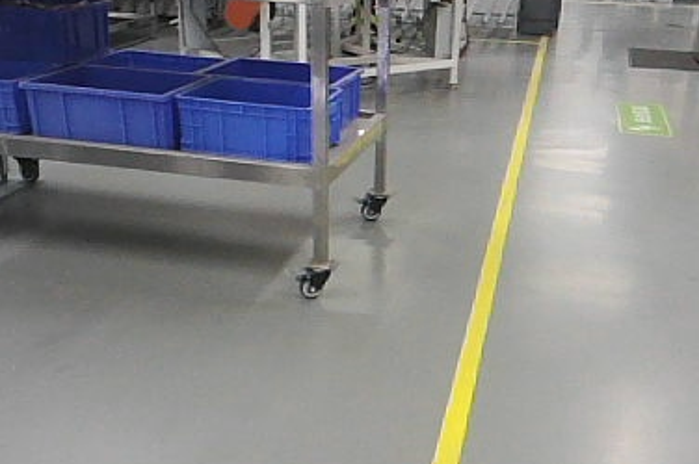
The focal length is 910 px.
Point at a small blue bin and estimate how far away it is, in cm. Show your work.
Location: (110, 104)
Opposite edges: (27, 97), (175, 110)
Size in pixels = √((175 − 27)² + (110 − 97)²) = 149 px
Real size ≈ 39.3 cm
Depth = focal length × real size ÷ size in pixels = 910 × 39.3 ÷ 149 = 240.0 cm
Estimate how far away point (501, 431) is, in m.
2.166
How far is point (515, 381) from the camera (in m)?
2.388
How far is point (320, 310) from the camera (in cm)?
236.8
